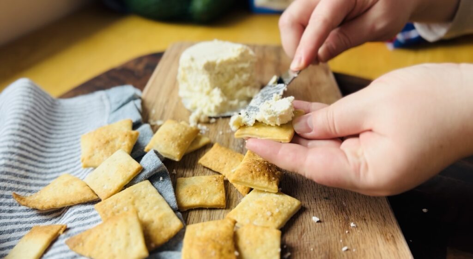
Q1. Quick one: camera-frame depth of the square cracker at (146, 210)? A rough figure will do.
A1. 0.35 metres

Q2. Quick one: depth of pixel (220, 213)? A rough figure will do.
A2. 0.36 metres

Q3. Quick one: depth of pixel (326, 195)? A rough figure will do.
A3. 0.37 metres

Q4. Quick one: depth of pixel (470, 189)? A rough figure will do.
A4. 0.39 metres

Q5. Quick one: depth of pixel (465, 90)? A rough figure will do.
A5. 0.31 metres

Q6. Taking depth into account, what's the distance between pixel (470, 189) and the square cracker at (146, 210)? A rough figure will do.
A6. 0.25 metres

